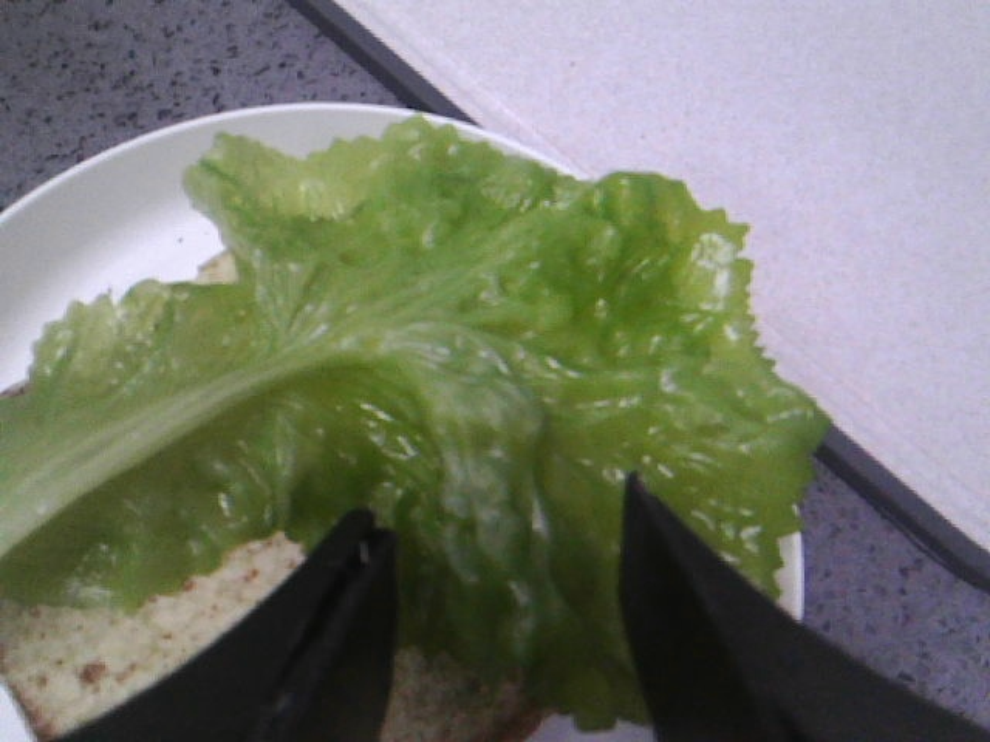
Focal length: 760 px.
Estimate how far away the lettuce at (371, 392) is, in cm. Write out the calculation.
True size ≈ 13.5 cm
Edges: (54, 322), (802, 489)
Apparent size = √((802 − 54)² + (489 − 322)²) = 766 px
Distance = focal length × true size / apparent size = 760 × 13.5 / 766 = 13.4 cm
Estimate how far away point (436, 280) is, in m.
0.143
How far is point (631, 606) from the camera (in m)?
0.108
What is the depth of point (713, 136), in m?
0.203
